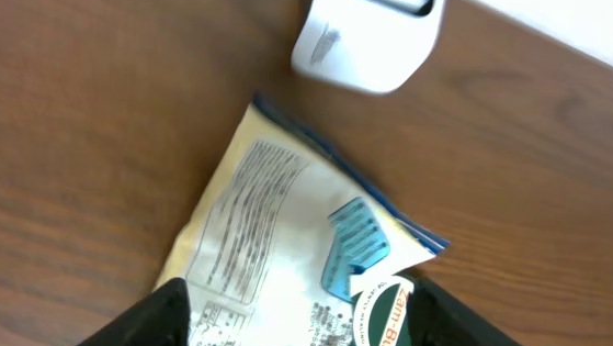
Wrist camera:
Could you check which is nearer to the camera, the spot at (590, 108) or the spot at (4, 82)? spot at (4, 82)
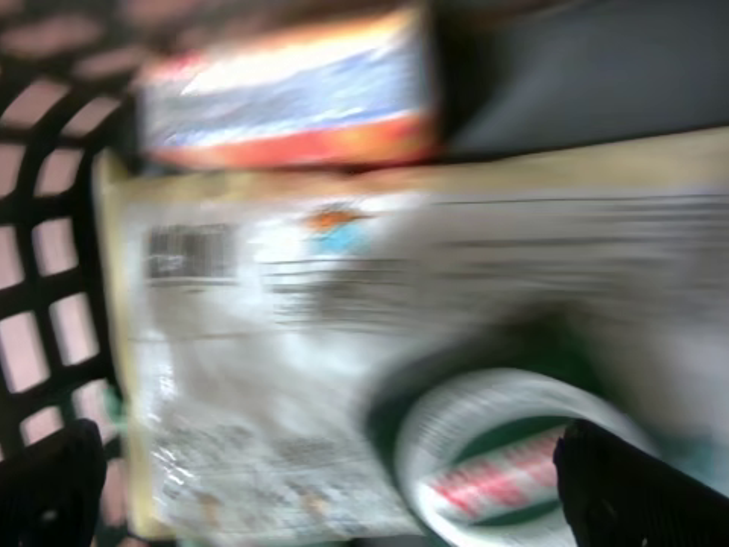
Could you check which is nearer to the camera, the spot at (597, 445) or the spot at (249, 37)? spot at (597, 445)
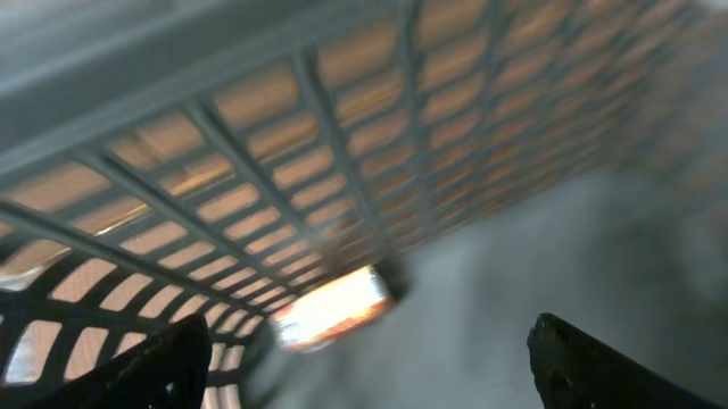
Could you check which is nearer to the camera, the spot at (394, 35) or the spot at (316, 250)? spot at (394, 35)
